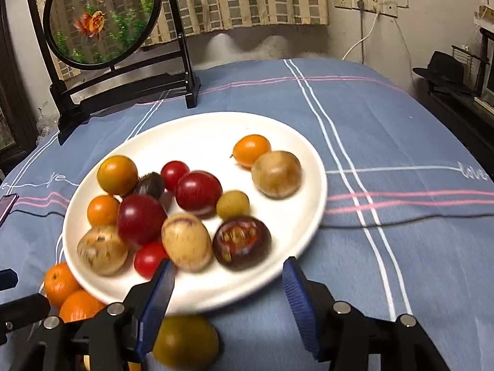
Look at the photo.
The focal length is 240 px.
| far object the white plate vs the dark round fruit near column 243, row 240 | the white plate |
| the dark round fruit near column 243, row 240 - width | 4.1 centimeters |
